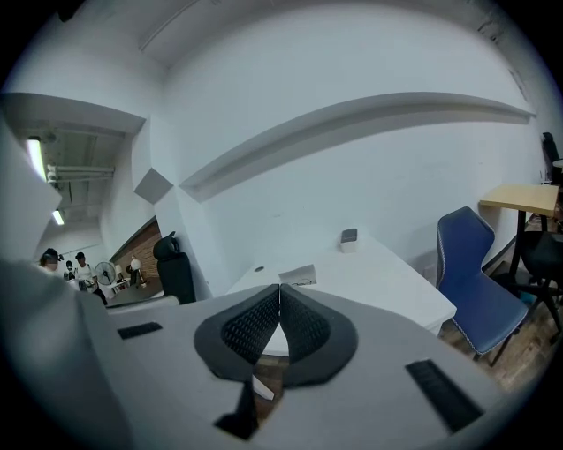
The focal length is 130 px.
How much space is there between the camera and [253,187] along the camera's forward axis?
741 mm

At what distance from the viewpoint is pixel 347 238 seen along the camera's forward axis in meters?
0.616

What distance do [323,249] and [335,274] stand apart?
255 millimetres

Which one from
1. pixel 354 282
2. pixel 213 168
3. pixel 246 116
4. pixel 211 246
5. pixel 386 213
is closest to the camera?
pixel 354 282

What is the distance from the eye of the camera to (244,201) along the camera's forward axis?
77.3cm

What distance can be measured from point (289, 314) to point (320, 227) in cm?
64.6

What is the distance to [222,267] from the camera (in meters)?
0.911

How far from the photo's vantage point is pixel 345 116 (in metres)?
0.518

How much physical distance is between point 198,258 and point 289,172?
75.6 cm

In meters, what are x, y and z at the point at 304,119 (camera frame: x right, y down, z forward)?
(0.104, -0.480, 0.506)

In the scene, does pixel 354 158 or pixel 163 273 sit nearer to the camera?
pixel 354 158

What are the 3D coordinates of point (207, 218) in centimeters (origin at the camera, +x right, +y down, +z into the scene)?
(-52.3, -4.6, 87.0)

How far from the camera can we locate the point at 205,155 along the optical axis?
2.050 feet

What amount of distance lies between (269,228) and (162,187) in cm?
77.5

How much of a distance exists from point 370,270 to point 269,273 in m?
0.478

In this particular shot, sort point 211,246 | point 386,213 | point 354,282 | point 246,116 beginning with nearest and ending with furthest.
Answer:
1. point 354,282
2. point 246,116
3. point 386,213
4. point 211,246

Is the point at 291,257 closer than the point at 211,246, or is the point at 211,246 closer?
the point at 291,257

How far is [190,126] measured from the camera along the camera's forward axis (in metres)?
0.615

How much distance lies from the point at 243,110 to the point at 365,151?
64.6 centimetres

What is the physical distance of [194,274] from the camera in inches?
30.41

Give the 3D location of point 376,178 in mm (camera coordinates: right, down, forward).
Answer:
(482, -236, 575)

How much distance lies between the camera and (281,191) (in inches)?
27.87

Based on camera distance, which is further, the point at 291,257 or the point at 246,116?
the point at 291,257
